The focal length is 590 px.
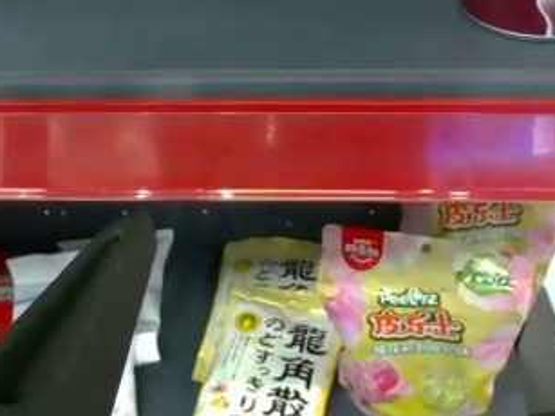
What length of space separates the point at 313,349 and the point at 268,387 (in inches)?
2.39

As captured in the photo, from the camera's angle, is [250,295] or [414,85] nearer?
[414,85]

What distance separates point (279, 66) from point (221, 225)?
0.497 meters

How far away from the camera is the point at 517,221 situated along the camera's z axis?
55.8cm

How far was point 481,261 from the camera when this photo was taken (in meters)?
0.453

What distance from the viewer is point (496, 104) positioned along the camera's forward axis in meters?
0.221

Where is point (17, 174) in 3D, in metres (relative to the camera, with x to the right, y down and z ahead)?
(-0.105, -0.013, 0.255)

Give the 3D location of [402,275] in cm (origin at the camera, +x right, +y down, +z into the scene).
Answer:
(10.2, 5.6, 47.5)

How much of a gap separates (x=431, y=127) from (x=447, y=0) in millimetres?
82

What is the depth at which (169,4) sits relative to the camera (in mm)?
296

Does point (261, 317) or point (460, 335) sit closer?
point (460, 335)

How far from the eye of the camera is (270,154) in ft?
0.779

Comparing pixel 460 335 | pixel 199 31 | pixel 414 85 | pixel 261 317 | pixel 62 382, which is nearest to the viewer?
pixel 62 382

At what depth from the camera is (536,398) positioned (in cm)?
105.7

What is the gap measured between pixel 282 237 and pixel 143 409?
0.820ft

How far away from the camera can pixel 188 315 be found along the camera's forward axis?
67.4cm

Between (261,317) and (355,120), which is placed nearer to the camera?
(355,120)

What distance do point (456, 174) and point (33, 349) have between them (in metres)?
0.181

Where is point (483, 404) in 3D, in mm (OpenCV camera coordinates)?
(195, 186, 537)

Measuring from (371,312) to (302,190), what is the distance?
277 mm

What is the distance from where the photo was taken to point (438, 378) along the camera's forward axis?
504 millimetres

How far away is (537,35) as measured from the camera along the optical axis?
0.241m

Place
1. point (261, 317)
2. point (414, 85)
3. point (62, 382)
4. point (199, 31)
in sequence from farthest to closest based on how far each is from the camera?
point (261, 317)
point (199, 31)
point (414, 85)
point (62, 382)
